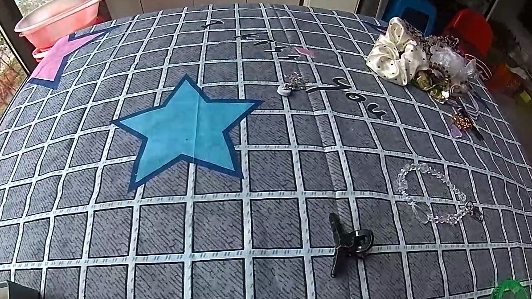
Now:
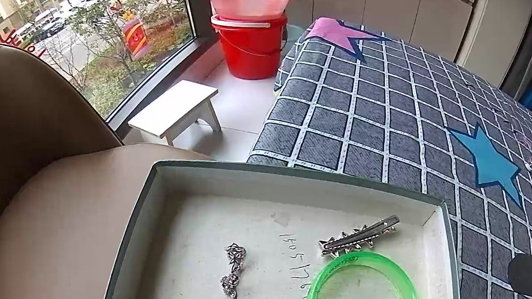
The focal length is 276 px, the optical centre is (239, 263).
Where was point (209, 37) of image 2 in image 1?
hidden
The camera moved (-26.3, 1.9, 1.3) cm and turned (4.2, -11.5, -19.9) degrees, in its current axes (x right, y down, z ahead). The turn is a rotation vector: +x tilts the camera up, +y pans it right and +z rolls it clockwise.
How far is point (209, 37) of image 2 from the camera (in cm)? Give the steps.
In image 1: hidden, so can't triangulate
Depth: about 103.0 cm
